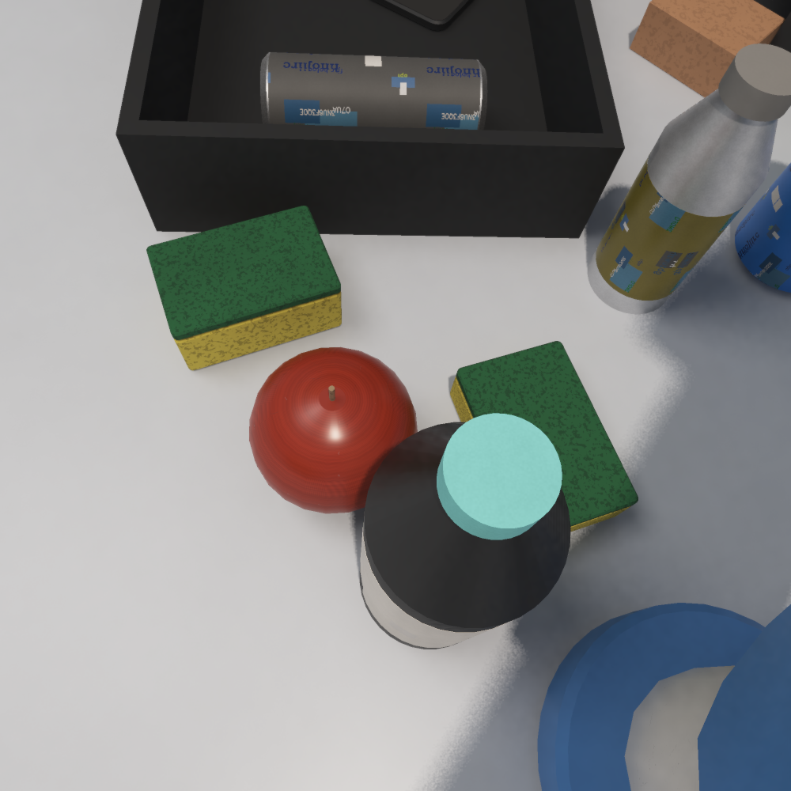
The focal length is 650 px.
width (the sponge seen at (246, 286)) ... 8.8 cm.
the box seen at (702, 37) depth (from camera) ... 44.1 cm.
nearer the camera, the bottle seen at (694, 183) or the can ... The bottle.
